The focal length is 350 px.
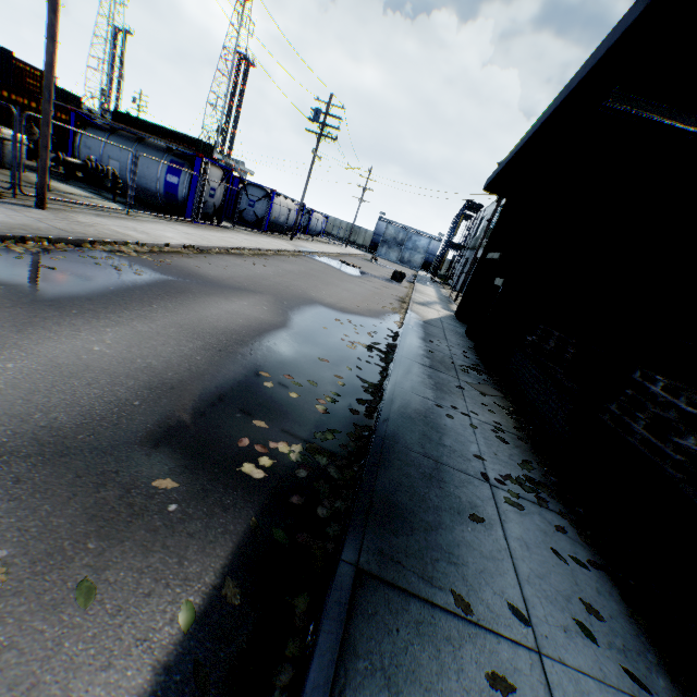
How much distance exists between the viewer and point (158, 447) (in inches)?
126

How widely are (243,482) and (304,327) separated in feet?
17.2

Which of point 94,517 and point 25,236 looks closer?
point 94,517

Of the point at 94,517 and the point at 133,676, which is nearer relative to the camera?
the point at 133,676

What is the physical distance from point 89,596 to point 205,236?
1426cm

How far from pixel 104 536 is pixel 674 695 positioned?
4.06 m

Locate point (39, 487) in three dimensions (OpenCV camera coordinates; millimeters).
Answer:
(-2191, 985, 2473)

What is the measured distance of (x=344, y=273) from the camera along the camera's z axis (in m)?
20.3

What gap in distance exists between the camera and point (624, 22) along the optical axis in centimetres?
453

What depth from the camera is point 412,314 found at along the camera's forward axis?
45.3 ft

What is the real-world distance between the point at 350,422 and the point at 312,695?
123 inches

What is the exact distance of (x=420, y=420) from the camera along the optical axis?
16.7ft

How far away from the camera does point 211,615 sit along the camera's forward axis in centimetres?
210

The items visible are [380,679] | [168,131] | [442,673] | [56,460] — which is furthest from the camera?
[168,131]

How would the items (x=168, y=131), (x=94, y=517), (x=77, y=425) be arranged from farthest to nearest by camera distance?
(x=168, y=131) > (x=77, y=425) > (x=94, y=517)

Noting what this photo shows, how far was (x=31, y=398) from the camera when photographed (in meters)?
3.22

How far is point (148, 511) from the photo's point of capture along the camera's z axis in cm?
258

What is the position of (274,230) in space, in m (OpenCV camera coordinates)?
(-6.14, -9.87, 29.11)

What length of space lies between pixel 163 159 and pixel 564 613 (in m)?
20.2

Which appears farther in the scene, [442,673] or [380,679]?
[442,673]

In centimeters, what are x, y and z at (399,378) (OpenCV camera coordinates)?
(94, 55, 646)

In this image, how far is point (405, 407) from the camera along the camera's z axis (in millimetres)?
5344

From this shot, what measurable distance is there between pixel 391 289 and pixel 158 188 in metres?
13.2
